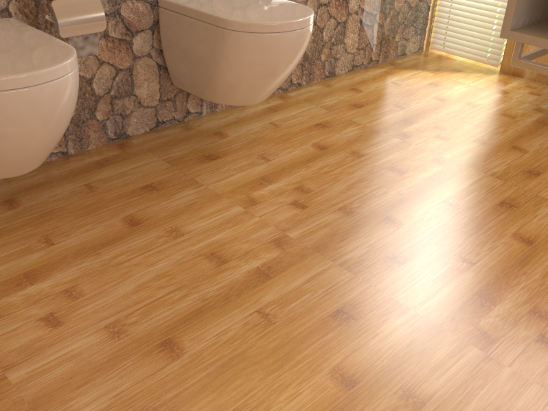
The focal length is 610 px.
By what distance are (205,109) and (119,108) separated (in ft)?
1.34

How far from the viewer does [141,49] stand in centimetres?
218

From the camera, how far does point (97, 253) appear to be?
1677 mm

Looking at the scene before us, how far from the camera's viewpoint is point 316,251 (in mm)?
1729

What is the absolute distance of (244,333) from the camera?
143cm

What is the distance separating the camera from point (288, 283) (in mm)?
1599

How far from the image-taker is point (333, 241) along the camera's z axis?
1778mm

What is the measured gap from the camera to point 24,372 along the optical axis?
4.26 feet

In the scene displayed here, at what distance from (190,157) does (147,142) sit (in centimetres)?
21

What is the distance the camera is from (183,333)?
1.42m

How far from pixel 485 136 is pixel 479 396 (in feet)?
4.74

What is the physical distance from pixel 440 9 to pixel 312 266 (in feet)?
7.50

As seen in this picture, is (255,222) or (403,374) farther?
(255,222)

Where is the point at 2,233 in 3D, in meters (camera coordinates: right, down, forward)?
(-0.77, 0.08, 1.74)

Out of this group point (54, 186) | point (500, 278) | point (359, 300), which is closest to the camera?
point (359, 300)

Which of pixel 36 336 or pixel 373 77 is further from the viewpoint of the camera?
pixel 373 77

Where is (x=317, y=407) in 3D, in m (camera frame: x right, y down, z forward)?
(0.09, 0.41, 1.25)

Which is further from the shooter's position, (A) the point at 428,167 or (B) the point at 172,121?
(B) the point at 172,121

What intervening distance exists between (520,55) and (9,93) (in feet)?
7.15

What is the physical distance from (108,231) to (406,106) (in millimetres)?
1545

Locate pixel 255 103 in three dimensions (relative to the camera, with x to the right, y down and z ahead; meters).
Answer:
(-0.07, -0.37, 2.20)

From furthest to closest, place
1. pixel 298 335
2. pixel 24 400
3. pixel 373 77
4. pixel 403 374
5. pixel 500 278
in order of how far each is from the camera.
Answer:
1. pixel 373 77
2. pixel 500 278
3. pixel 298 335
4. pixel 403 374
5. pixel 24 400

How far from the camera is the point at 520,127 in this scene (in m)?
2.59
